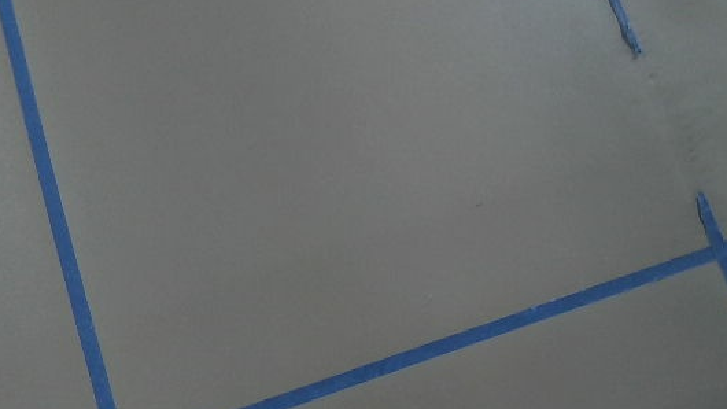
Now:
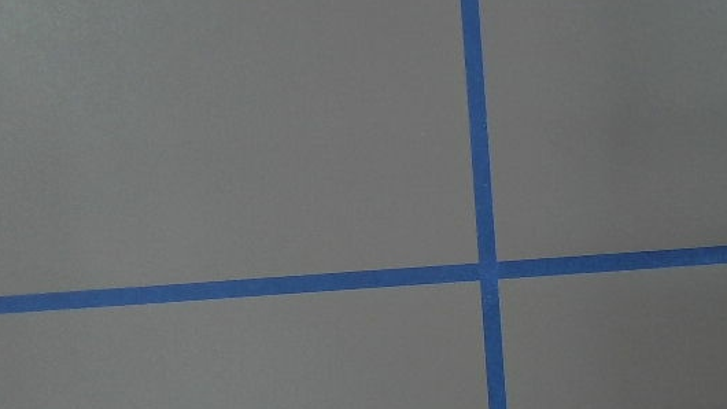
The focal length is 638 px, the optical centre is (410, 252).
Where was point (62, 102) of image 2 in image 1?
out of view
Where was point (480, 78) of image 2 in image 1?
[81, 287]
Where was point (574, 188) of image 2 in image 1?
[183, 362]
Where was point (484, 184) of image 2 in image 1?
[101, 379]
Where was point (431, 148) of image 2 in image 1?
[46, 359]
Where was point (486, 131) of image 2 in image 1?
[94, 331]
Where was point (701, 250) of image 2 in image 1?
[309, 387]
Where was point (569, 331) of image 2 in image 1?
out of view
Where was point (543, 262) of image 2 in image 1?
out of view
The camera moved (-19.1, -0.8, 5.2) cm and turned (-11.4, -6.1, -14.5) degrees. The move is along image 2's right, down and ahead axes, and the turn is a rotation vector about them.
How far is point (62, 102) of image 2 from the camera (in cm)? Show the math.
Match in image 1: out of view, so can't triangulate
Estimated depth ≈ 36.4 cm
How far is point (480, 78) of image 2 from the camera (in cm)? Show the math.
Match in image 1: (81, 287)
Lens distortion: small
Without the rotation = (81, 287) rotated by (11.4, 6.1, 14.5) degrees = (174, 89)
Disparity in x = 174 − 480 = -306 px
Pixels from centre = 174 − 410 = -236 px
Depth = (focal length × move right − pixels from centre × move ahead) / disparity = (638 × (-19.1) − (-236) × 5.2) / (-306) = (-12185.8 − (-1227.2)) / (-306) = -10958.6 / (-306) = 35.8 cm
